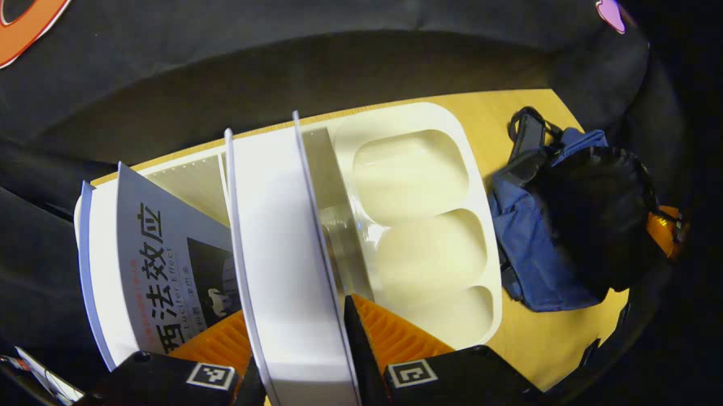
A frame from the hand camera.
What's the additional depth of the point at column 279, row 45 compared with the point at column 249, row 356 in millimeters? about 161 mm
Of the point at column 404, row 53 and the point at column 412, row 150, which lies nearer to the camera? the point at column 412, row 150
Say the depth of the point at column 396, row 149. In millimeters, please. about 188 mm
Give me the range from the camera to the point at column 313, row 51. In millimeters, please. about 262 mm
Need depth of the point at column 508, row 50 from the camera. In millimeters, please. about 315 mm
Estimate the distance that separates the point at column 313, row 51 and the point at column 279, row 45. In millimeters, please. about 44 mm
